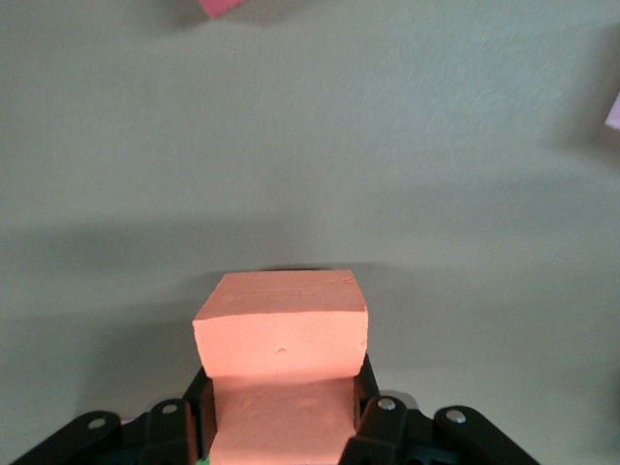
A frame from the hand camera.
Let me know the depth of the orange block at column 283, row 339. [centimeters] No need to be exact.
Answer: 13
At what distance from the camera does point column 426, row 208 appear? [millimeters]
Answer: 210
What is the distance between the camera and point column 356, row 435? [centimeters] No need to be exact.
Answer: 10
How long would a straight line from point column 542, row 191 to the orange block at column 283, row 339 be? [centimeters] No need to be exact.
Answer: 17
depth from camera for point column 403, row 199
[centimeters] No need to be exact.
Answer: 21
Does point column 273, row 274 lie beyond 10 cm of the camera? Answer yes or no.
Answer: Yes.
